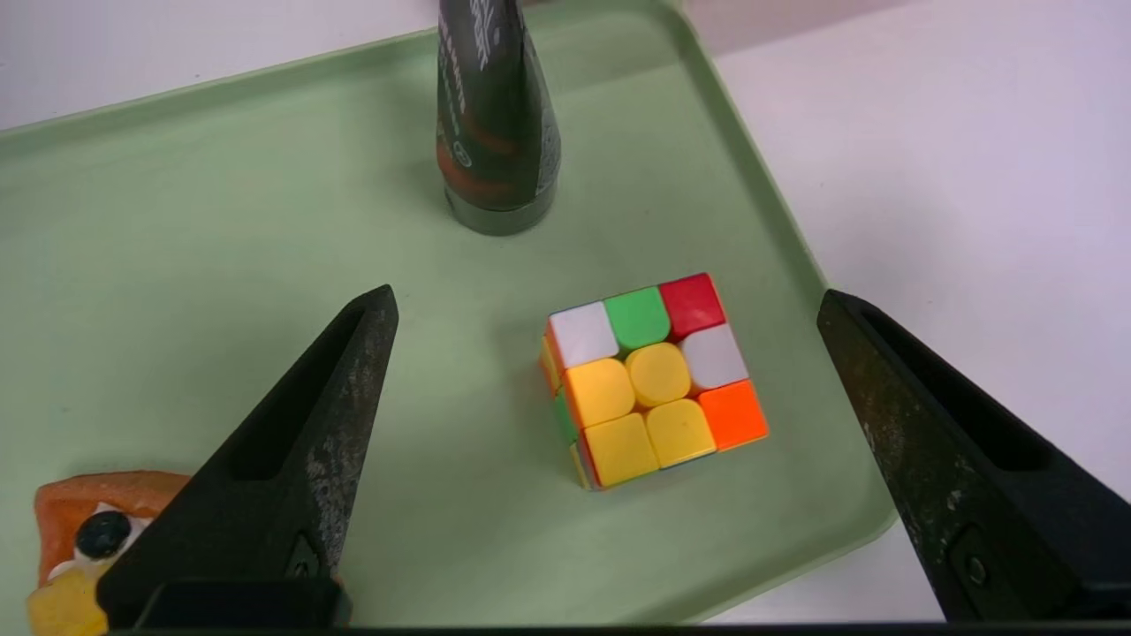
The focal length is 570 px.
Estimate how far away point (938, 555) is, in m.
0.084
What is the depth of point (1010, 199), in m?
0.274
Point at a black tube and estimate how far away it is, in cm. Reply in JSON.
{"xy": [496, 133], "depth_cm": 16.1}
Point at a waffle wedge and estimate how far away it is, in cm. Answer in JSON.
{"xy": [65, 528], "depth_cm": 16.8}
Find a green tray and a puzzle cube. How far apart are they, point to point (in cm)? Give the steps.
Green tray: at (177, 220), depth ≈ 23.5 cm
Puzzle cube: at (653, 380), depth ≈ 17.6 cm
Offset in the image plane ≈ 19.8 cm
Depth offset = 23.5 − 17.6 = 5.9 cm
Straight-line distance = √(offset in the image plane² + depth offset²) = √(19.8² + 5.9²) = 20.7 cm
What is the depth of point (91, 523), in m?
0.159
